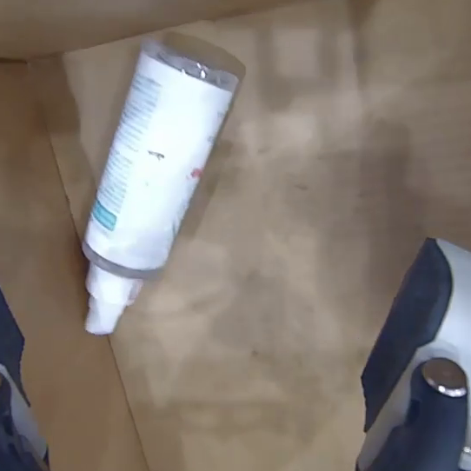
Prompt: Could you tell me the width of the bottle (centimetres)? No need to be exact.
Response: 4

